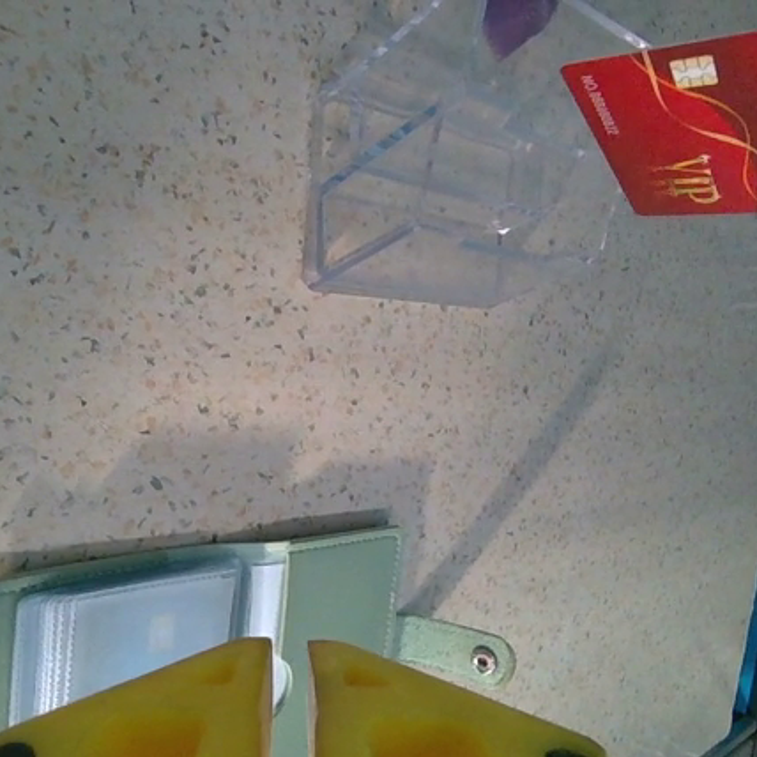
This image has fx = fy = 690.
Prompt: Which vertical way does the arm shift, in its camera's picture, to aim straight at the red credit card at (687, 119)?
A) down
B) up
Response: B) up

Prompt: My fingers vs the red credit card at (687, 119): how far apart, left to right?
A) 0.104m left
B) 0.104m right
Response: B) 0.104m right

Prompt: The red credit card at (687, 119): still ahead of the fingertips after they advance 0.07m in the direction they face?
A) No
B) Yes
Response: B) Yes

